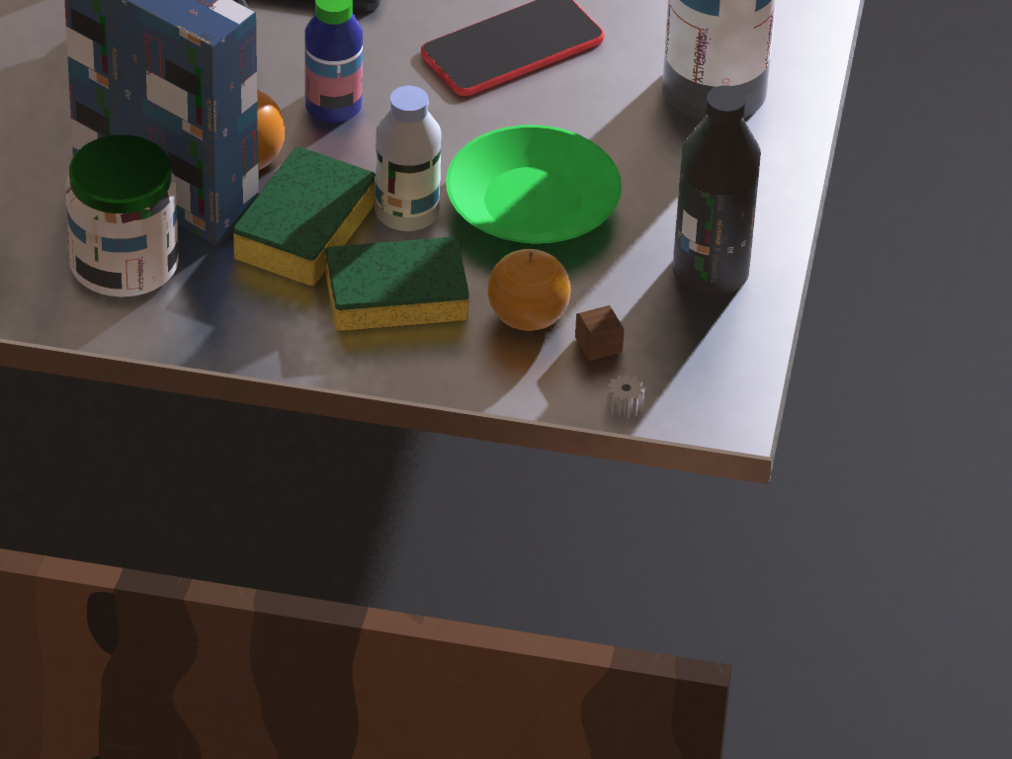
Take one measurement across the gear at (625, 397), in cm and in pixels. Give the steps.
Actual size ≈ 3.0 cm
Edge pixels: (625, 377), (625, 415)
Size in the image = 415 − 377 = 38 px
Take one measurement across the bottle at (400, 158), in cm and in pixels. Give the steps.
Actual size ≈ 5.1 cm
Edge pixels: (375, 158), (439, 159)
Size in the image = √((439 − 375)² + (159 − 158)²) = 64 px
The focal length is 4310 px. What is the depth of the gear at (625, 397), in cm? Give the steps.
Distance from the camera = focal length × actual size / size in the image = 4310 × 3.0 / 38 = 340.3 cm
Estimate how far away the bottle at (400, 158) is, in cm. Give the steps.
Distance from the camera = focal length × actual size / size in the image = 4310 × 5.1 / 64 = 343.5 cm
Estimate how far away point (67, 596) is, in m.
2.982
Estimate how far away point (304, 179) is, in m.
3.450
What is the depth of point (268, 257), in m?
3.410
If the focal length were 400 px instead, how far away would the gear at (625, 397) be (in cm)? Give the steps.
Distance from the camera = focal length × actual size / size in the image = 400 × 3.0 / 38 = 31.6 cm
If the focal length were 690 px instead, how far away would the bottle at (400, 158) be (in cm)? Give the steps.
Distance from the camera = focal length × actual size / size in the image = 690 × 5.1 / 64 = 55.0 cm
